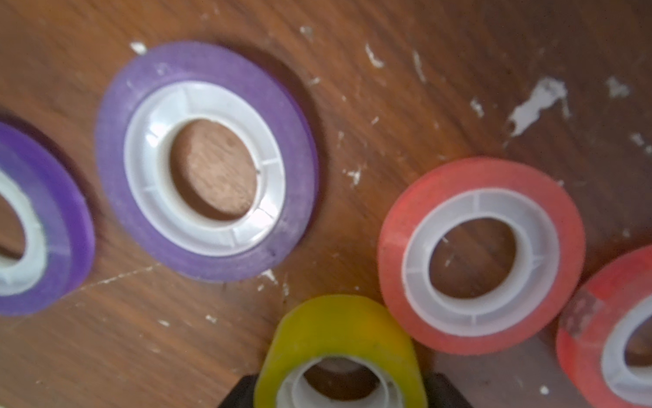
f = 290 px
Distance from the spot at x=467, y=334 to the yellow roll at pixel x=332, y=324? Just about 4.0 centimeters.
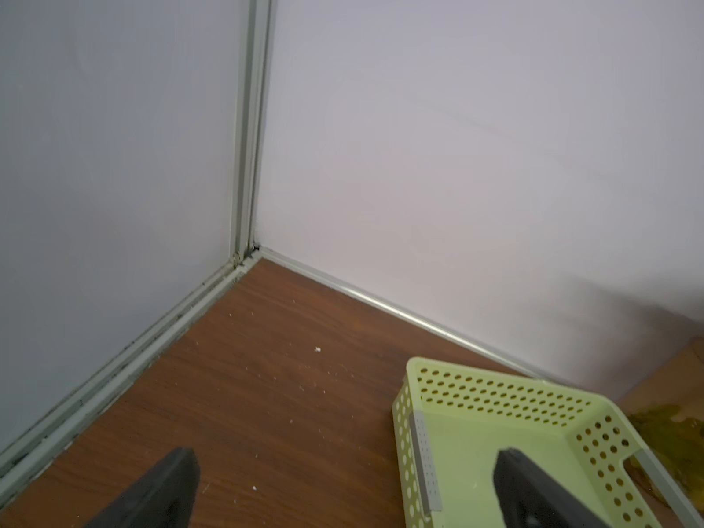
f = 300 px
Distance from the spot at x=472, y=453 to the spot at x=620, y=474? Just about 17.4 centimeters.
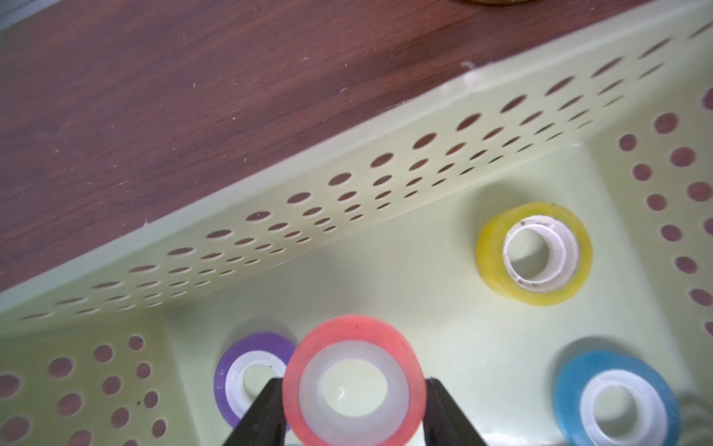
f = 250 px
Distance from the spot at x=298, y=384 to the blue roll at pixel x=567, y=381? Just about 14.6 centimeters.
